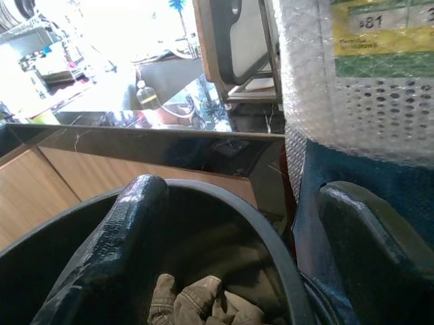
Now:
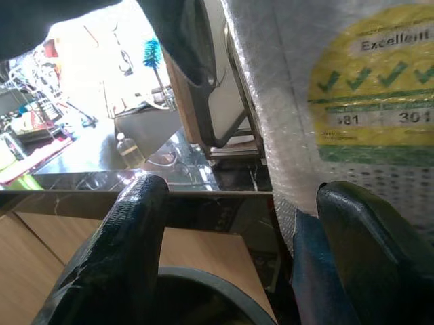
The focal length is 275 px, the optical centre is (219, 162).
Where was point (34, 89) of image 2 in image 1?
[59, 27]
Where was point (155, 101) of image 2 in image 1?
[178, 50]
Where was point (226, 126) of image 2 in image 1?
[247, 66]
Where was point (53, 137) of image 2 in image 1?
[75, 80]
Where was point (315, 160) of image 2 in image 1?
[330, 74]
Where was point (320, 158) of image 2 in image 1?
[335, 71]
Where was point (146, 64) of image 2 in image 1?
[171, 5]
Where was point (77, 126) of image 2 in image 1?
[99, 69]
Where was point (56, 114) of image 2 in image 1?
[79, 56]
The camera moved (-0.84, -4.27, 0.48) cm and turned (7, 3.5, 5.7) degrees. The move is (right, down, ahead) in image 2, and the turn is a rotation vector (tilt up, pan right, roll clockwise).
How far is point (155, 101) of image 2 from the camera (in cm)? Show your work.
Match in image 1: (178, 50)
Lens distortion: small
With the camera's turn undone = (178, 50) rotated by (-7, -3.5, -5.7) degrees = (154, 92)
Shift in y = 92 - 101 = -9 px, too small to triangulate
Estimated depth ≈ 108.9 cm
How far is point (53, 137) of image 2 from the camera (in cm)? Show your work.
Match in image 1: (75, 80)
Lens distortion: small
With the camera's turn undone = (75, 80) rotated by (-7, -3.5, -5.7) degrees = (51, 129)
Shift in y = 129 - 137 = -8 px, too small to triangulate
Estimated depth ≈ 123.4 cm
